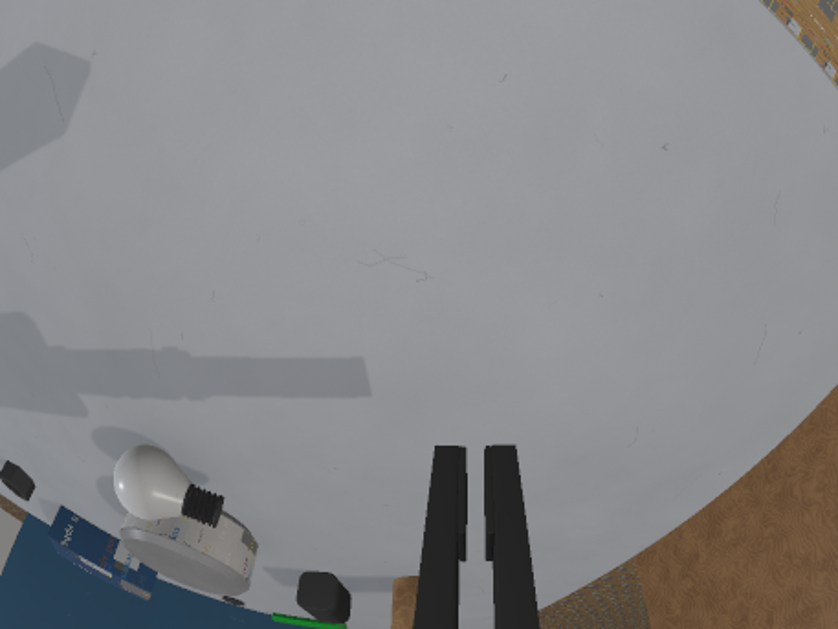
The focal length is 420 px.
Query: Estimate how far the hex key sits to the left or right of the gripper tips.
a: left: 16.6cm
b: right: 16.6cm
Result: a
Query: The can at (195, 551): left or right of the hand?
a: right
b: left
Result: b
Query: Is the bulb leftward or rightward of the gripper?
a: left
b: right
Result: a
Query: What side-to-side motion aligns the claw with the charger?
a: right: 9.7cm
b: left: 9.7cm
Result: b
Query: From the TCP, which is closer: the spot at pixel (297, 101) or the nut?
a: the nut
b: the spot at pixel (297, 101)
Result: b
